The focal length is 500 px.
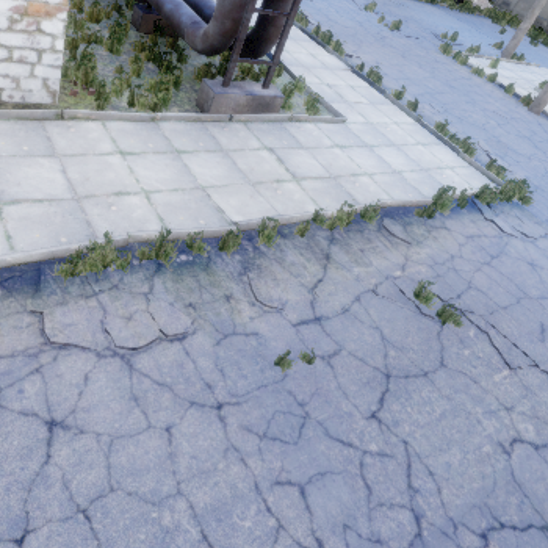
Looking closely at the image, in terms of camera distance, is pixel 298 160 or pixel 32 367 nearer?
pixel 32 367

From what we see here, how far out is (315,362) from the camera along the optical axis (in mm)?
6297

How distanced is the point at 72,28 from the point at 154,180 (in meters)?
5.46

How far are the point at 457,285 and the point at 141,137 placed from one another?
5957 millimetres

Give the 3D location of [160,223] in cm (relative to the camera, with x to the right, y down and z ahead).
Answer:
(-162, -75, 704)

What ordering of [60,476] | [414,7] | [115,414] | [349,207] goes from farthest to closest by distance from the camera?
[414,7]
[349,207]
[115,414]
[60,476]

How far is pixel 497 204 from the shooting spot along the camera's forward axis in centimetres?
1150

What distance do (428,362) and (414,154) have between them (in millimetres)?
6622

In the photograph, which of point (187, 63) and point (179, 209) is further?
point (187, 63)

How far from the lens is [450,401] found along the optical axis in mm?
6659

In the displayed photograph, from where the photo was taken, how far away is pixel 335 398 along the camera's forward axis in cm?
603

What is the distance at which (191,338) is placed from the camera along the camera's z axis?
586 centimetres

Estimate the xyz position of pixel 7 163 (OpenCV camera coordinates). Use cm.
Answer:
(-371, -155, 670)

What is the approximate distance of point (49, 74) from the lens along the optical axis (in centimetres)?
772

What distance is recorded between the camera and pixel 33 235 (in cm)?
605

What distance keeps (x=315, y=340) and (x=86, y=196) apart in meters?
3.70

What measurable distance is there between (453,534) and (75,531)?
11.8 ft

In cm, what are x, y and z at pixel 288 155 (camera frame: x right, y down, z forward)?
(29, -237, 969)

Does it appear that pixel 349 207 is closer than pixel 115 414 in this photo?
No

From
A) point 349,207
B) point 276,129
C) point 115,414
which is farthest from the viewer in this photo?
point 276,129

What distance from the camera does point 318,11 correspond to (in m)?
19.4

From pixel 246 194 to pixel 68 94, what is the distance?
3.76 m

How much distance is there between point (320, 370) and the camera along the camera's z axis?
6.24 metres
